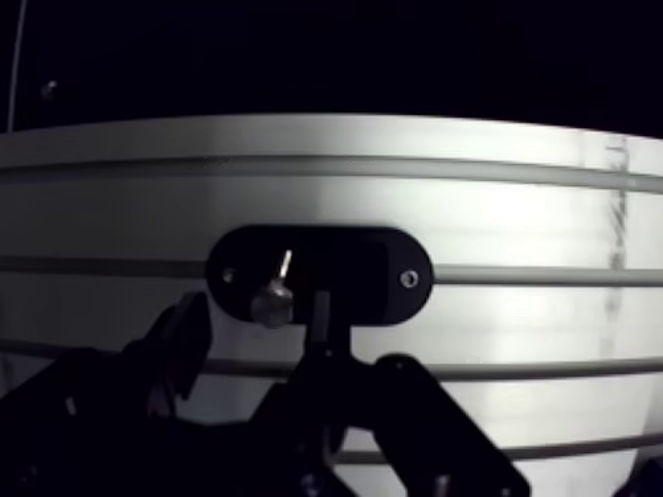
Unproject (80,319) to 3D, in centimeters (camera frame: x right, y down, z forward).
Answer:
(-13.6, 3.7, 24.8)

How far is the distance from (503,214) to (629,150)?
0.078m

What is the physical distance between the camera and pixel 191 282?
242 millimetres

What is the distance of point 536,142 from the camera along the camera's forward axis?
0.734ft

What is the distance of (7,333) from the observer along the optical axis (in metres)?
0.253

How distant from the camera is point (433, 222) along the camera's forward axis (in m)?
0.232

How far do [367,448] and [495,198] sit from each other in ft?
0.464

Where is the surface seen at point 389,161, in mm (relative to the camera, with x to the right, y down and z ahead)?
(27, -40, 232)

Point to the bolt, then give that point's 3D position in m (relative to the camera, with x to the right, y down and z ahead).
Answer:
(271, 304), at (-0.022, 0.021, 0.186)

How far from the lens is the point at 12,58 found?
0.231 m

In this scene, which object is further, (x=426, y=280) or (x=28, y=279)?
(x=28, y=279)

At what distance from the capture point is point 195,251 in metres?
0.239

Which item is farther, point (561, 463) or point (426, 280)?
point (561, 463)

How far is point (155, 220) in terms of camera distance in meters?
0.238

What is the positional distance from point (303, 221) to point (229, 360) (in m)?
0.079

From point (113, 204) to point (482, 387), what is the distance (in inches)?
8.19

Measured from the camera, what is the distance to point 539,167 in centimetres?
22.8
